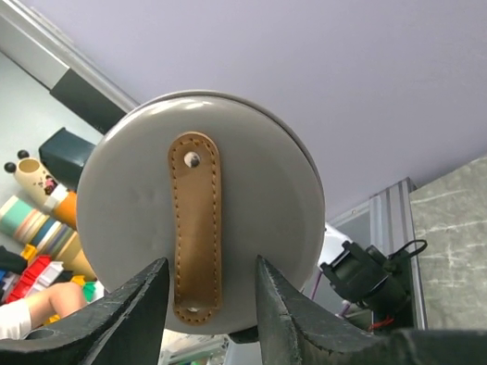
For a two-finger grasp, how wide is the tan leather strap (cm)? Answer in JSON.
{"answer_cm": 1.7}

